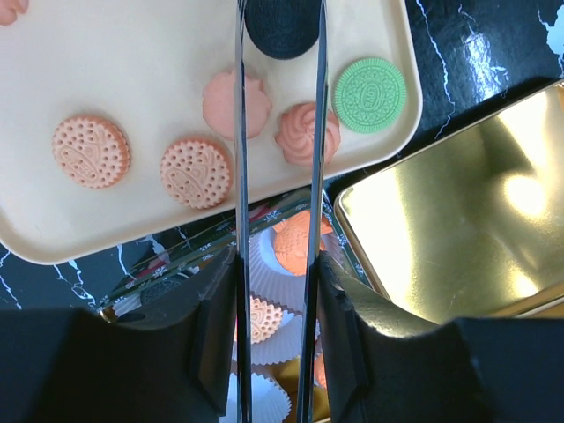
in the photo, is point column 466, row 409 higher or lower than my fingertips lower
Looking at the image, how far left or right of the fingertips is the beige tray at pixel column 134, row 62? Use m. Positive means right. -0.092
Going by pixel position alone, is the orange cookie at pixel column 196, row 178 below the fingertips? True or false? false
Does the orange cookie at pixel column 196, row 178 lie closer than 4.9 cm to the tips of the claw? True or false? false
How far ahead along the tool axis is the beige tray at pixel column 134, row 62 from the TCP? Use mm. 128
